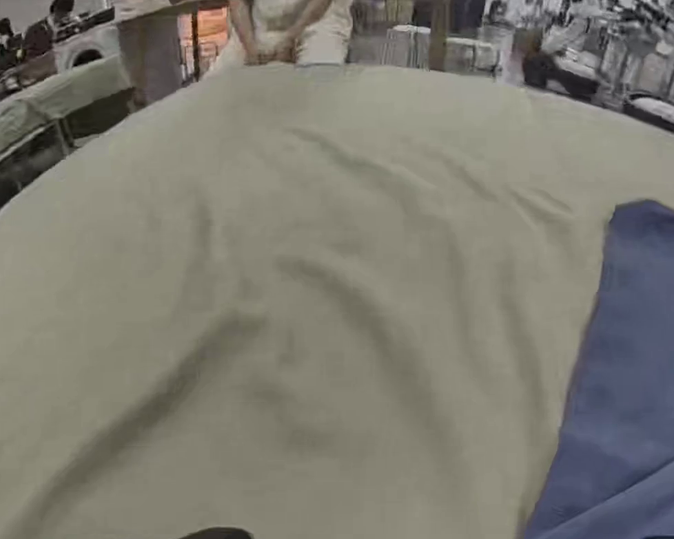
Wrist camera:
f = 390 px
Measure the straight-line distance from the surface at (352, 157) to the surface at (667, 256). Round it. 34 cm
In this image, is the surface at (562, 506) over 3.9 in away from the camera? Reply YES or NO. YES
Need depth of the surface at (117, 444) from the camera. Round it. 18 cm
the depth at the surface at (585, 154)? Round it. 48 cm
